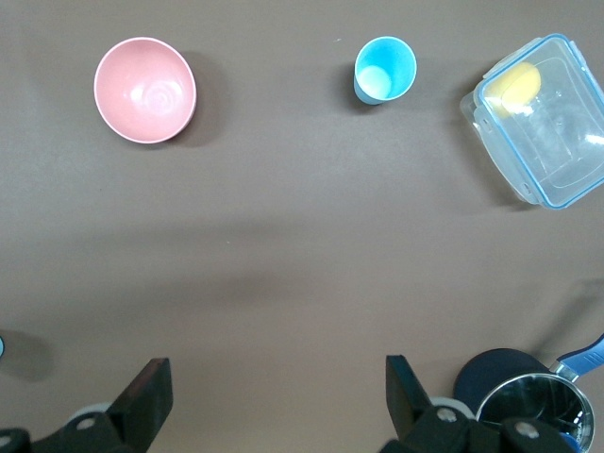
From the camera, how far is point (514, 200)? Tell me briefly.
The distance between the lens and point (514, 200) is 55.3 centimeters.

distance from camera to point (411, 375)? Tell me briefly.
The scene depth at point (411, 375) is 13.1 centimeters.

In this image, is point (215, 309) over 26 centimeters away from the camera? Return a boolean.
true

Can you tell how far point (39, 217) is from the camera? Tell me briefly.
The depth of point (39, 217) is 55.2 centimeters.

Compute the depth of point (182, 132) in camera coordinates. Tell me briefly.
The camera is separated from point (182, 132) by 53.5 centimeters.

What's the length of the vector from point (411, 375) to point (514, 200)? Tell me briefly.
Straight-line distance, point (411, 375) to point (514, 200): 51.6 centimeters.

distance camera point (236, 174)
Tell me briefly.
Point (236, 174) appears at a camera distance of 54.4 centimeters.

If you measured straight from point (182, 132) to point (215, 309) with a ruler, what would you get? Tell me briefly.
The 3D distance between point (182, 132) and point (215, 309) comes to 27.4 centimeters.

